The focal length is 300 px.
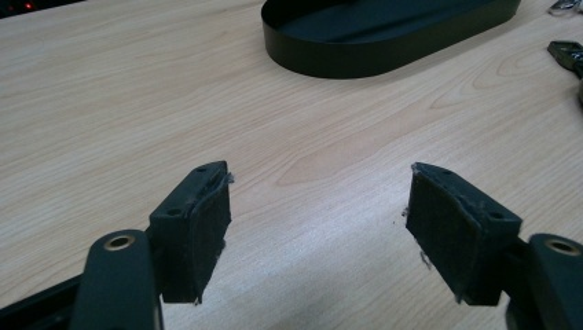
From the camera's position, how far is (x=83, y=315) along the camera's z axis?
0.05 metres

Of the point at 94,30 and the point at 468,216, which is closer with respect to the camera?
the point at 468,216

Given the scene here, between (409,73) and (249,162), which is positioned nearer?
(249,162)

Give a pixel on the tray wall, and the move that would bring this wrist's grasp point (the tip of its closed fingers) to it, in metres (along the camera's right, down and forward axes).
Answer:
(384, 58), offset (0.066, -0.094, 0.128)

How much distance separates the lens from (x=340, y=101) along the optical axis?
230mm

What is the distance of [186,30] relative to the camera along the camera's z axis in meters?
0.34

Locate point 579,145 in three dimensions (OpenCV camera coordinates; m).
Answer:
(0.178, -0.013, 0.184)

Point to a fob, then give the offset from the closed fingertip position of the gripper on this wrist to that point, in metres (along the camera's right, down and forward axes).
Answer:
[567,52], offset (0.212, -0.098, 0.126)

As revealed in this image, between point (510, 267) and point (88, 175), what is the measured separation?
0.22 metres

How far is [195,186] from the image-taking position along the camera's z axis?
3.22 inches

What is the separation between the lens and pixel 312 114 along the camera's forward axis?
0.22 m

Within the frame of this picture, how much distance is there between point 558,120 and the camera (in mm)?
200

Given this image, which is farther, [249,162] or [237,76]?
[237,76]

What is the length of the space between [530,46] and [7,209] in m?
0.42

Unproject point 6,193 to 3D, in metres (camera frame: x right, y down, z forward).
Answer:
(-0.181, 0.018, 0.188)

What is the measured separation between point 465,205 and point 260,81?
211 mm

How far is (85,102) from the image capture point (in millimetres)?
252

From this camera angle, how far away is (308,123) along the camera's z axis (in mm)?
216

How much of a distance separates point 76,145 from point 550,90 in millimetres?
353
